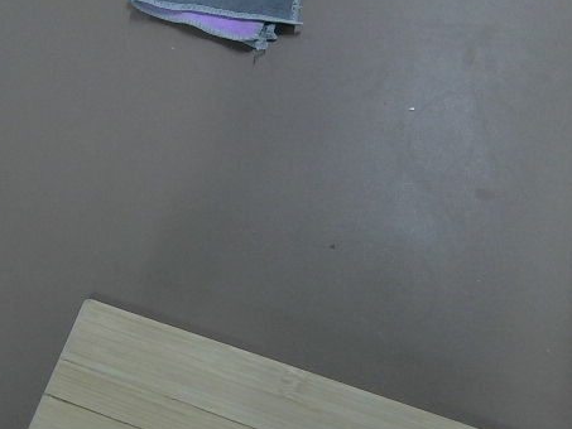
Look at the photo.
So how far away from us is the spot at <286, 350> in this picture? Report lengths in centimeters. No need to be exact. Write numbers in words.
thirty-eight centimetres

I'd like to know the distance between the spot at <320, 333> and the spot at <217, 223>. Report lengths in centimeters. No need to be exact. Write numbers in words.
ten centimetres

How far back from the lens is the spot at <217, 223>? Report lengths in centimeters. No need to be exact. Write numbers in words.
forty-one centimetres

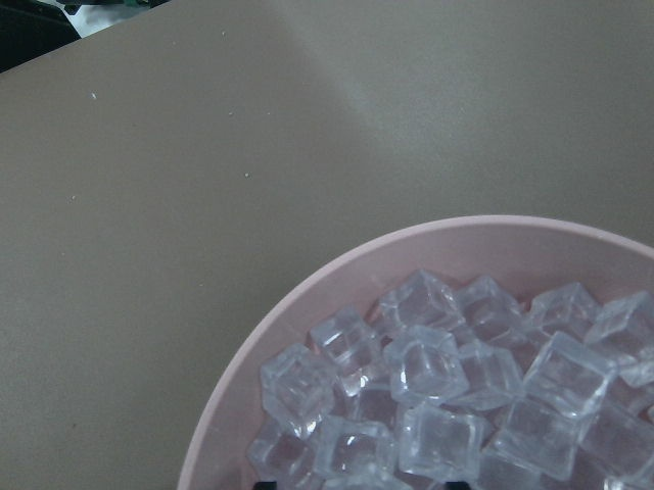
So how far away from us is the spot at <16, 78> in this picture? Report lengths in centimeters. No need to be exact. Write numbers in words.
forty centimetres

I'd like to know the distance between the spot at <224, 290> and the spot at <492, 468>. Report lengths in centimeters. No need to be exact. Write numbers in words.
eighteen centimetres

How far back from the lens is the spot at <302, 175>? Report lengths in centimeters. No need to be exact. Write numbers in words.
thirty-two centimetres

